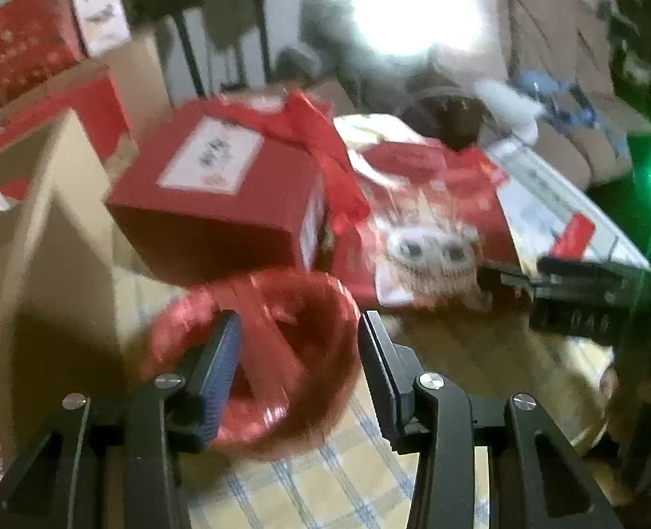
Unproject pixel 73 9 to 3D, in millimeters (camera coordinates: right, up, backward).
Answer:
(-471, 476, -324)

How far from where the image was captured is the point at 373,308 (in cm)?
21.1

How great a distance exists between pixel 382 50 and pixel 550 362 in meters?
0.60

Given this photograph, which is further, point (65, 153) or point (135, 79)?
point (135, 79)

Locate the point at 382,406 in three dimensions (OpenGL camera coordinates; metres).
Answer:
(0.016, -0.040, -0.084)

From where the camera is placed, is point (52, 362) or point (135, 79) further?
point (135, 79)

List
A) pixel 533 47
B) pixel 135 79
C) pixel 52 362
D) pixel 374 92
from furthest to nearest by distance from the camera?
1. pixel 533 47
2. pixel 374 92
3. pixel 135 79
4. pixel 52 362

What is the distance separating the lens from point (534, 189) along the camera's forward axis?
0.44 m

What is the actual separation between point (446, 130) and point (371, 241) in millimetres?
371

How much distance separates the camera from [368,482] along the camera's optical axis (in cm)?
15.8

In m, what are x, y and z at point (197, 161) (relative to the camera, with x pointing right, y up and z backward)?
(-0.074, 0.059, -0.172)

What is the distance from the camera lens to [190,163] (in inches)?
6.72

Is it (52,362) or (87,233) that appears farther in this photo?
(87,233)

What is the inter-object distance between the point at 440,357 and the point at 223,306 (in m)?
0.15

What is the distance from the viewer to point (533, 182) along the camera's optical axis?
450 millimetres

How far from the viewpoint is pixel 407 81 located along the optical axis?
1.813 ft

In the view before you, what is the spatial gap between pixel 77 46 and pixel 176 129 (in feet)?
1.67

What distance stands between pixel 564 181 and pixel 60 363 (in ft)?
2.25

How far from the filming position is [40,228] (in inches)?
5.14

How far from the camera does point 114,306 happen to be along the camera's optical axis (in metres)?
0.22

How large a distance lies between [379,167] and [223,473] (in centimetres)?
26.4

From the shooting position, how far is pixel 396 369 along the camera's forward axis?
0.09 m

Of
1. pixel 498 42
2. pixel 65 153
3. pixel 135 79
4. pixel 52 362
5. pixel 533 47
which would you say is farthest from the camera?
pixel 533 47
